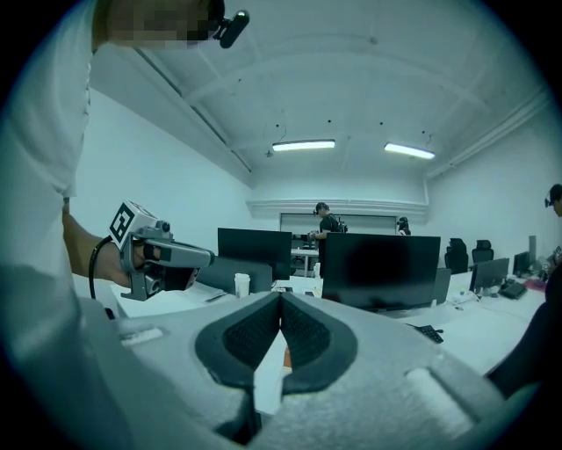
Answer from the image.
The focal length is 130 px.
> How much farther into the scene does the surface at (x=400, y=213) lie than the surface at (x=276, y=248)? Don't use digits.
Seven feet.
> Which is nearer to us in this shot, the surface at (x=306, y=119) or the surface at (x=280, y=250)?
The surface at (x=280, y=250).
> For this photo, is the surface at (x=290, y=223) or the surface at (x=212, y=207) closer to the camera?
The surface at (x=212, y=207).
